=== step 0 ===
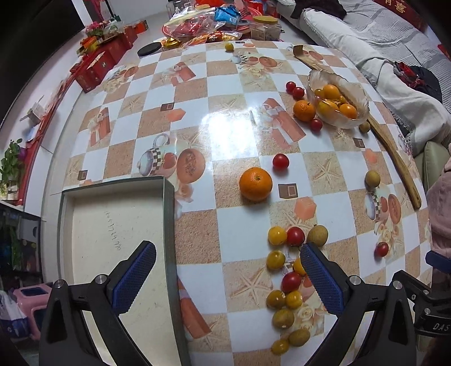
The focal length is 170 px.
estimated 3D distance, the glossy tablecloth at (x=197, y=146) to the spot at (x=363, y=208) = 10.5 inches
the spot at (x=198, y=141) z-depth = 9.6 inches
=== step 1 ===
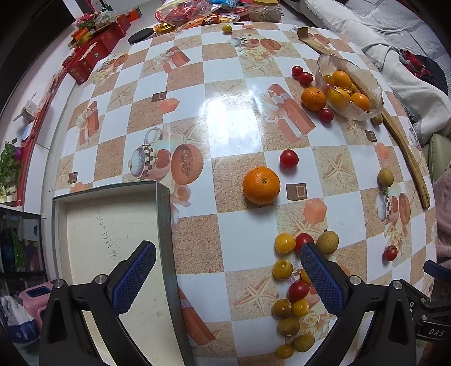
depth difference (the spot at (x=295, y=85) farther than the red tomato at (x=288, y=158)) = 1.6 inches
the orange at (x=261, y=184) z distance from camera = 6.4 inches
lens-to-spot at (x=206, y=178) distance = 7.9 inches
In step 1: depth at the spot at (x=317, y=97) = 7.3 inches
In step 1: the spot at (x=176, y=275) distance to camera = 7.0 inches
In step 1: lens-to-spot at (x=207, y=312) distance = 6.6 inches
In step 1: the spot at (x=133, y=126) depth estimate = 8.9 inches
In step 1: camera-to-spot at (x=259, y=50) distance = 9.6 inches
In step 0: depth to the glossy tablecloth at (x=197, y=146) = 9.5 inches
